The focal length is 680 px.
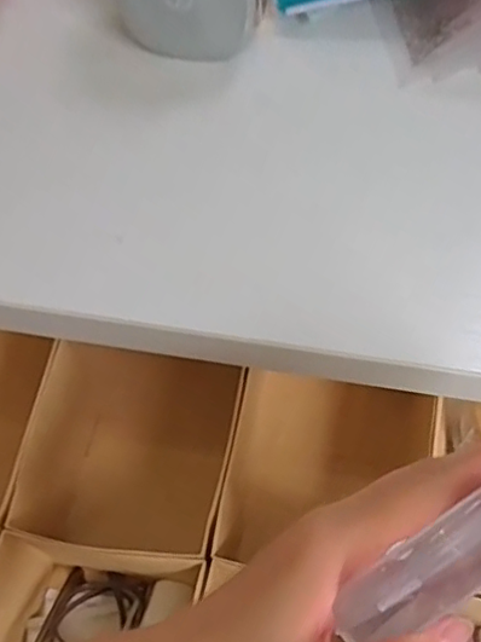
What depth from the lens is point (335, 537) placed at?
7.71 inches

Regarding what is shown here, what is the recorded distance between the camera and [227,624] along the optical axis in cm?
20.1

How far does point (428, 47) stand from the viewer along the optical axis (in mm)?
420

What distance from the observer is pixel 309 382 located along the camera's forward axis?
497mm

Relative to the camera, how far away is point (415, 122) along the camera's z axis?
0.411 meters

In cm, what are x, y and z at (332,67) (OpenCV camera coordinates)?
(5.6, -13.6, 42.8)

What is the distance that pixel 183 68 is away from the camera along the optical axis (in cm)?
43.7

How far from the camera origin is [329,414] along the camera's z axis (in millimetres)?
490

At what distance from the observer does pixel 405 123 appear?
1.347 feet

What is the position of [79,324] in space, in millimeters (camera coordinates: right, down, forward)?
(-77, 6, 354)

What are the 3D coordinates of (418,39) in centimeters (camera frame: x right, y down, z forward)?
(10.5, -15.3, 42.8)

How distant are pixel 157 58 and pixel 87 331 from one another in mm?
175

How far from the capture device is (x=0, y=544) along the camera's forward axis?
14.65 inches
